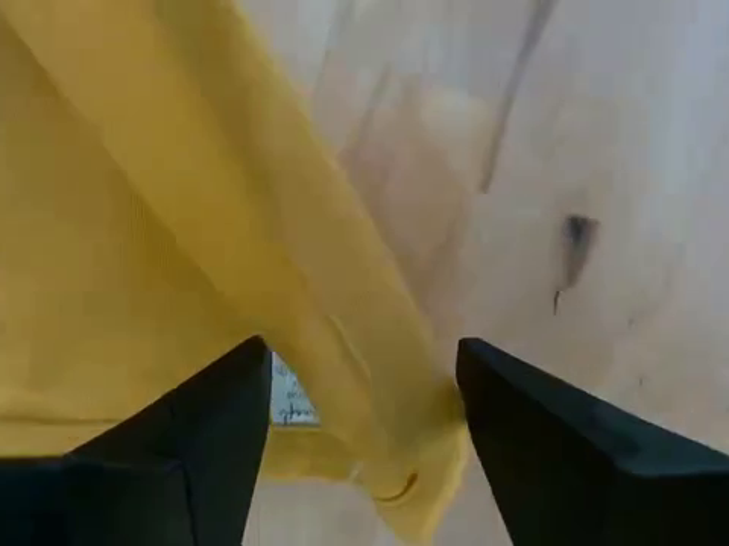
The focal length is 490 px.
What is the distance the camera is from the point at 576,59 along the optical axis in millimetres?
118

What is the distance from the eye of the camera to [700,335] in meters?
0.13

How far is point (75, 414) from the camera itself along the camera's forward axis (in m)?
0.12

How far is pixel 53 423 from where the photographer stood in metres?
0.12

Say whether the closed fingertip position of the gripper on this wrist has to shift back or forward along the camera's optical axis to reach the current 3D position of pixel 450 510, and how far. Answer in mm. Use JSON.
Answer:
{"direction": "forward", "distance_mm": 22}

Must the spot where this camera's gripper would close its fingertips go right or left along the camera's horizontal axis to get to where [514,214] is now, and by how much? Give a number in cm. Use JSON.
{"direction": "right", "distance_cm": 3.5}

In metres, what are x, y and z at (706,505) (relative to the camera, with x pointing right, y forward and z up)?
(0.032, 0.050, -0.022)

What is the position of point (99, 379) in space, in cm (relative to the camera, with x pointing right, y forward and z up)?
(-6.8, 12.0, -2.7)

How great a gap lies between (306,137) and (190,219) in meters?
0.03

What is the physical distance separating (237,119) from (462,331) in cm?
7.4

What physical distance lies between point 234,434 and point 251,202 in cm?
5.6

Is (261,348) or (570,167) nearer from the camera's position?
(261,348)

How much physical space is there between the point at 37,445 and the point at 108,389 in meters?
0.02

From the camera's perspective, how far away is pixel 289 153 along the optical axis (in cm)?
11.0

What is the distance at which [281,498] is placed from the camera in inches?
5.07

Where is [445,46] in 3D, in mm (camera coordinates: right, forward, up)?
(19, 116, 53)

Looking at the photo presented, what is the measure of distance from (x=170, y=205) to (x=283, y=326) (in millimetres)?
40

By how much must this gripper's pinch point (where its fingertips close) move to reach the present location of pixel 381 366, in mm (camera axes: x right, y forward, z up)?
(3, 8, -3)

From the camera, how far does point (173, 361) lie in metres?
0.12

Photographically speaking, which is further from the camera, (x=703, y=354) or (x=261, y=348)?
(x=703, y=354)

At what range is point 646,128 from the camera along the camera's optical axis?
121 mm

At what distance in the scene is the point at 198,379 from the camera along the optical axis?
0.08 m

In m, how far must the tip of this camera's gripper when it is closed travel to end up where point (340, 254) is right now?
0.03

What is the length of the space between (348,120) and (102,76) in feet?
0.19

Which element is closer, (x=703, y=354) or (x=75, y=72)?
(x=75, y=72)
